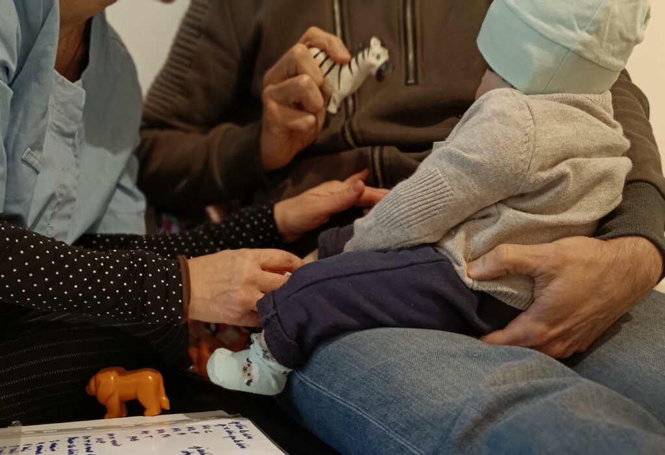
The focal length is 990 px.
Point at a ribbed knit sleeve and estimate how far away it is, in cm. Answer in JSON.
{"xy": [454, 178], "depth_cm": 91.5}
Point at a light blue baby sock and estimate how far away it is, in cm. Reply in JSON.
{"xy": [248, 370], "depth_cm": 98.2}
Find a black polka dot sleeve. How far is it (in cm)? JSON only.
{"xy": [201, 237], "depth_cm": 121.5}
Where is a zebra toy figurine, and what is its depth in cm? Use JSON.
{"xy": [351, 71], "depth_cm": 110.7}
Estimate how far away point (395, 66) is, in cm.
118.3
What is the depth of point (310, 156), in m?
1.25
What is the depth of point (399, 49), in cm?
118.5
